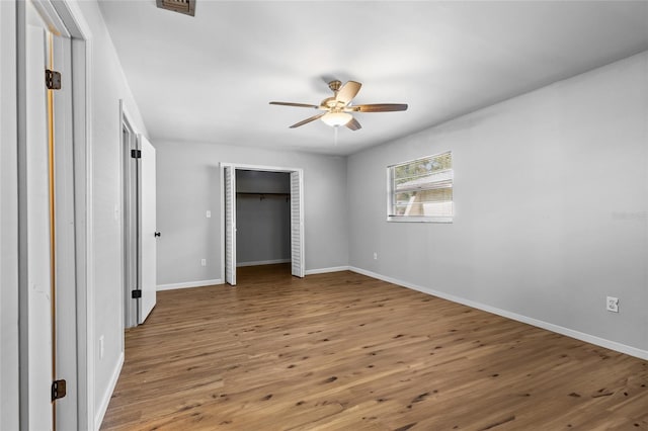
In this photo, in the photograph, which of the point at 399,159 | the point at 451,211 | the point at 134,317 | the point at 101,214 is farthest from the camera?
the point at 399,159

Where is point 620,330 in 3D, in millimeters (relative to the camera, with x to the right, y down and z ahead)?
(2409, 935, 2490)

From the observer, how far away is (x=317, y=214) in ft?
19.8

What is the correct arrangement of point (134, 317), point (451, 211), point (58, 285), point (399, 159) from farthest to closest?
point (399, 159)
point (451, 211)
point (134, 317)
point (58, 285)

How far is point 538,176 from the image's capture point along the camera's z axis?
3051 millimetres

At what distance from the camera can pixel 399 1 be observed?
179 cm

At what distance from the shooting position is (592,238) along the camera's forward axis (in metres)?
2.65

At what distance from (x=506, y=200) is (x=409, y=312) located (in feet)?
5.39

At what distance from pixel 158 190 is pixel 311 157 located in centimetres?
272

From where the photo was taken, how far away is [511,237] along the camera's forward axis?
10.8 feet

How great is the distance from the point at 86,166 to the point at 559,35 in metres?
3.07

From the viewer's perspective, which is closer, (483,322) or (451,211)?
(483,322)

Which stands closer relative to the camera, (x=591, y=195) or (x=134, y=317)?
(x=591, y=195)

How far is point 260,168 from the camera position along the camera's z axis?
5359mm

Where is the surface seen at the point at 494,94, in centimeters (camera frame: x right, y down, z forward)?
(176, -125, 316)

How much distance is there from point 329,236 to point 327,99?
11.9ft

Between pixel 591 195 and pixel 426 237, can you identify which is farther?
pixel 426 237

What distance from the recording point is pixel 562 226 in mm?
2855

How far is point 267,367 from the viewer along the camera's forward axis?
2.29 metres

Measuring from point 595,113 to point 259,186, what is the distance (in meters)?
5.85

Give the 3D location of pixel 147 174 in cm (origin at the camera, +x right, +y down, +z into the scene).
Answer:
(-198, -46, 342)

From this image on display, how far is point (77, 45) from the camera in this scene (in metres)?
1.51

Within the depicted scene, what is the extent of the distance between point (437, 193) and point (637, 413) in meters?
2.93
